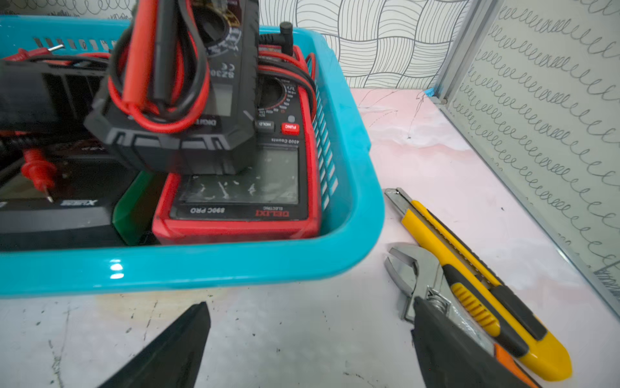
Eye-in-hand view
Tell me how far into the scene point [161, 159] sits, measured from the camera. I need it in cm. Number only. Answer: 9.6
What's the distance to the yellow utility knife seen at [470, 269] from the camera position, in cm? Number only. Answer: 17.4
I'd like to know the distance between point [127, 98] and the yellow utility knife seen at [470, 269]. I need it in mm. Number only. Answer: 236
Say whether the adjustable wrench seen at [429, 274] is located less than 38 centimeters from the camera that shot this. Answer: yes
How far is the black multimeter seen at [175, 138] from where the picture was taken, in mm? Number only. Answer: 89
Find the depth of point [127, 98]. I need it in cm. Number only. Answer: 7.7
